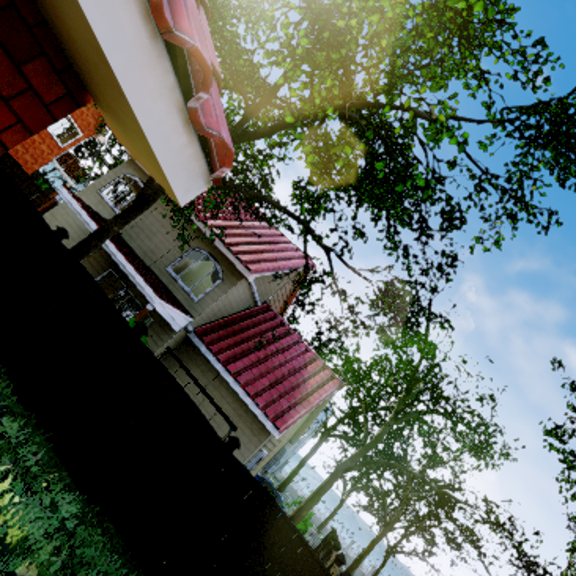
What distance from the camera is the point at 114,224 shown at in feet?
44.7

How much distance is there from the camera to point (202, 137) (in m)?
2.79

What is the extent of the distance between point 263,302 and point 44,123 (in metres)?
22.0

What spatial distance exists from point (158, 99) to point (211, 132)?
34 centimetres

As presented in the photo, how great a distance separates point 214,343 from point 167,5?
63.7 ft

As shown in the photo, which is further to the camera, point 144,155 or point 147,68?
point 144,155

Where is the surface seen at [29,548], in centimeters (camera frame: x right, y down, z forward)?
(-319, 320, 731)

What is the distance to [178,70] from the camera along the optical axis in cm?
296

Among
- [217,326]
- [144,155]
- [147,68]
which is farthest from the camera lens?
[217,326]

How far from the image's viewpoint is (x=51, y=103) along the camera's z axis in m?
2.45

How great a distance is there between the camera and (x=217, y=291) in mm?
20524

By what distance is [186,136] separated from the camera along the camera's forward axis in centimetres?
229

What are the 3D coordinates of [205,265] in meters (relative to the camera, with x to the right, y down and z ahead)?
(-3.76, -1.22, 24.31)

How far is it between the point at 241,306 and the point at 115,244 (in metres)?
6.36

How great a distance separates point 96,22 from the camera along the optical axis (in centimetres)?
160

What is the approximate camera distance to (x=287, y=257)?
23.5 m

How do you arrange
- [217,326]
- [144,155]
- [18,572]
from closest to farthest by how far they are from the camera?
[144,155] < [18,572] < [217,326]

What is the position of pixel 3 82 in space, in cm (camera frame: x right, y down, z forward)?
(-122, -90, 223)

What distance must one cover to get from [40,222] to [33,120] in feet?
35.1

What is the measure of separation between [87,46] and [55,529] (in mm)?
8341

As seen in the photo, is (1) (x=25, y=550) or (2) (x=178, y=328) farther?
(2) (x=178, y=328)

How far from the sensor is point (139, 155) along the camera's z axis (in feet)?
8.56

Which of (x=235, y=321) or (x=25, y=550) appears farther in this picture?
(x=235, y=321)
